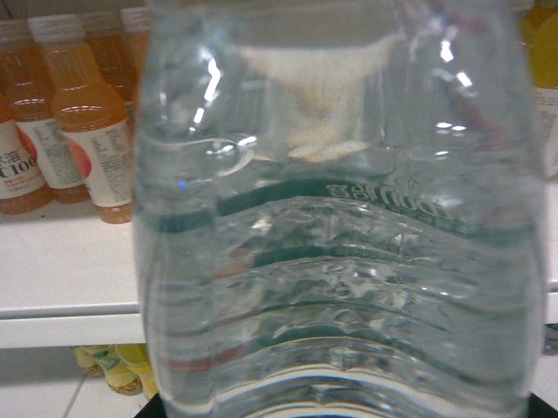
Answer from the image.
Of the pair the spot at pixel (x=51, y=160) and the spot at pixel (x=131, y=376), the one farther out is the spot at pixel (x=131, y=376).
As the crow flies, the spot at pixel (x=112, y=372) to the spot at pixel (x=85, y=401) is 92 millimetres.
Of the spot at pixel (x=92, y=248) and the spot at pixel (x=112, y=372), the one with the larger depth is the spot at pixel (x=112, y=372).
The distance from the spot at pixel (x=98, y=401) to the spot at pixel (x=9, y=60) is 482 millimetres.
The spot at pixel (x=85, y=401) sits 533 millimetres from the camera.
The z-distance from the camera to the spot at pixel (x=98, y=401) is 531 millimetres.
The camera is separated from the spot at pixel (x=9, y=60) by 356 millimetres.
